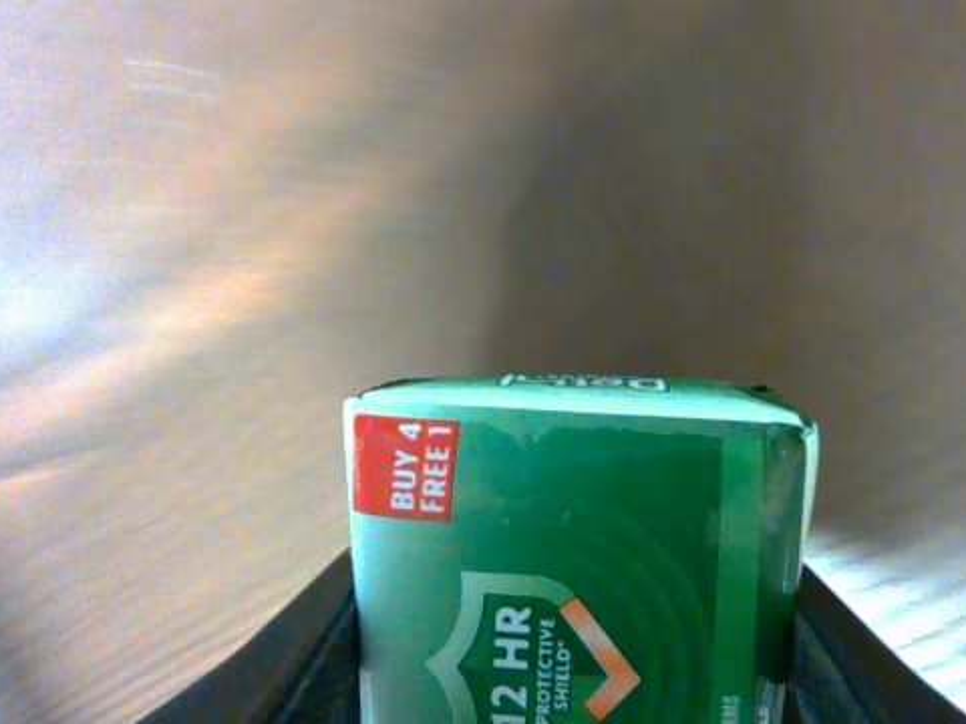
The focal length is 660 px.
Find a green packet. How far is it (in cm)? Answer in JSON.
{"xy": [580, 503], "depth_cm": 6.9}
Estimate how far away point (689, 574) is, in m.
0.07
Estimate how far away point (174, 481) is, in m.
0.15
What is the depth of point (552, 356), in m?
0.12
